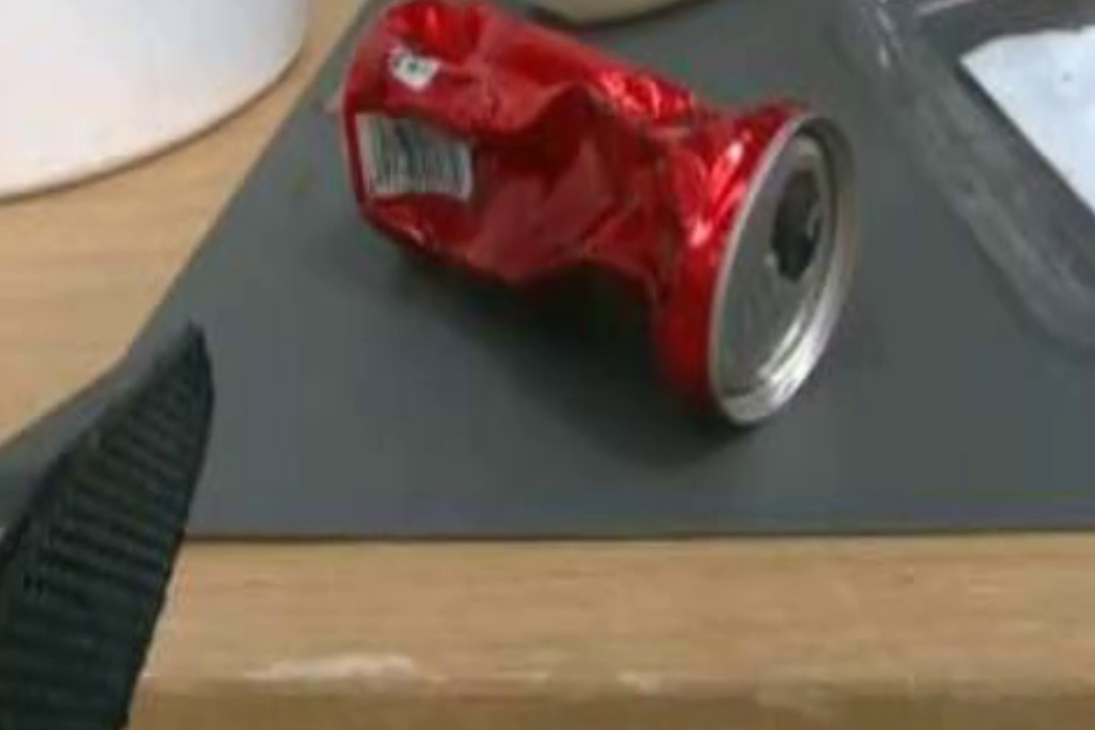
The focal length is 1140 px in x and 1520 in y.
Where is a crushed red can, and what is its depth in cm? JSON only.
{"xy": [603, 189], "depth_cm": 24.3}
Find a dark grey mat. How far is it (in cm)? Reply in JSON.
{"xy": [438, 424], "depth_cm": 25.4}
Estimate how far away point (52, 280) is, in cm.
34.1
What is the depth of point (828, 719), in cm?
18.6
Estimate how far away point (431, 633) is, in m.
0.206
